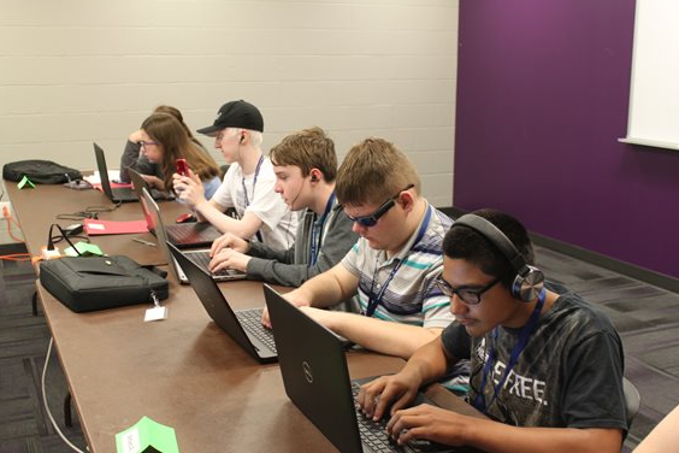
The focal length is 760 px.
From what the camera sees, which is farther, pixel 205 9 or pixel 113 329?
pixel 205 9

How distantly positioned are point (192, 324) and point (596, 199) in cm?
374

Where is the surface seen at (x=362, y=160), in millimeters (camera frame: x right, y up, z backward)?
(59, 164, -1909)

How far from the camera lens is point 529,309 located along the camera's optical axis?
1446mm

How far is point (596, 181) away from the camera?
512 centimetres

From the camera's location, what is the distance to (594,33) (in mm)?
4991

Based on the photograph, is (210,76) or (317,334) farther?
(210,76)

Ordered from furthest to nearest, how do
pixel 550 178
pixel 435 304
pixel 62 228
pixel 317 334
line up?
pixel 550 178, pixel 62 228, pixel 435 304, pixel 317 334

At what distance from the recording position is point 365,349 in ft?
6.19

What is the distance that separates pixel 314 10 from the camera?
6036 mm

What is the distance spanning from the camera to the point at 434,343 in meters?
1.72

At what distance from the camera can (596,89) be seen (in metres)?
5.02

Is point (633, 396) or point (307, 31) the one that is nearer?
point (633, 396)

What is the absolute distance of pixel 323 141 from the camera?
2.49 meters

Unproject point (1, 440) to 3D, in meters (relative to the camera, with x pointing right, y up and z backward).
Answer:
(-1.29, -0.82, -2.92)

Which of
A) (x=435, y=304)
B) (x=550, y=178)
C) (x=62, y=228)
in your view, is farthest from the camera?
(x=550, y=178)

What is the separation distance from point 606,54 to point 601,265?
1386 millimetres

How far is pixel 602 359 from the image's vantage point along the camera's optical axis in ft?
4.47

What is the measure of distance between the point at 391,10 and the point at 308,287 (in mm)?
4547

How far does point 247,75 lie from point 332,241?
150 inches

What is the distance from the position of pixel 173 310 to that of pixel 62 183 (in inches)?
99.0

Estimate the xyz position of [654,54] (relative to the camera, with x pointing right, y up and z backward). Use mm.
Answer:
(1868, 1018, -4523)

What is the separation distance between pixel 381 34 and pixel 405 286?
4.64 metres
